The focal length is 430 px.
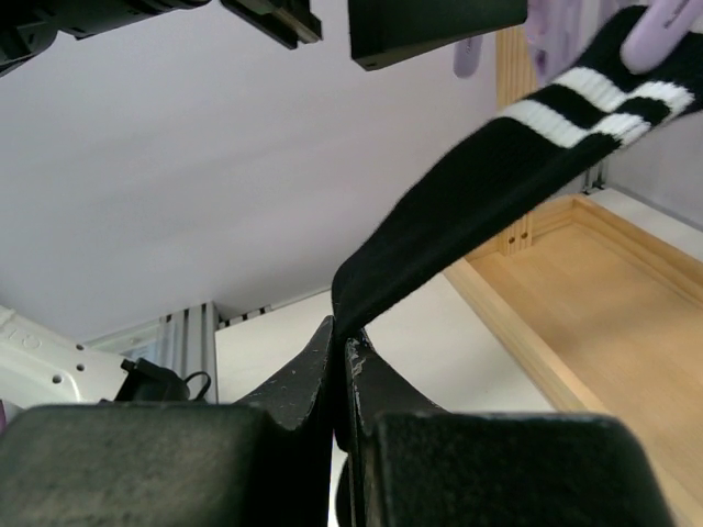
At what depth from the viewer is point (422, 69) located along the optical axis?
0.619m

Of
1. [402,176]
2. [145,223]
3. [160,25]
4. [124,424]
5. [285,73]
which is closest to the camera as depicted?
[124,424]

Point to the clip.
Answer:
[657, 35]

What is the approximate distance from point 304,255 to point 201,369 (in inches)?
9.62

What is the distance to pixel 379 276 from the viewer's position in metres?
0.129

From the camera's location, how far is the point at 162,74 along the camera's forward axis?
533 mm

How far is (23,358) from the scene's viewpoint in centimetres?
34.0

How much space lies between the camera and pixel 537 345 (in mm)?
444

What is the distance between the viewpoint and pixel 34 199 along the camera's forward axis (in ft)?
1.862

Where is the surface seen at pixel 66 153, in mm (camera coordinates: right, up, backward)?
(-368, 147, -550)

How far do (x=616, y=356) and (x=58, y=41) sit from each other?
2.360 feet

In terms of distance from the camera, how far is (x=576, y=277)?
0.576 metres

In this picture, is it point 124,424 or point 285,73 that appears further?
point 285,73

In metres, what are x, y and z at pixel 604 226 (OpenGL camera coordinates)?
(0.356, 0.057, -0.600)

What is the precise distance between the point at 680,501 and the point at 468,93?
0.561 meters

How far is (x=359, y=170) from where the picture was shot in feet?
2.212

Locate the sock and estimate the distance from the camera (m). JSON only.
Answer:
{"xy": [494, 187], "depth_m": 0.131}

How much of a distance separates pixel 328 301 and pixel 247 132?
10.66 inches

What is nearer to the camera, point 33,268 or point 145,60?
point 145,60
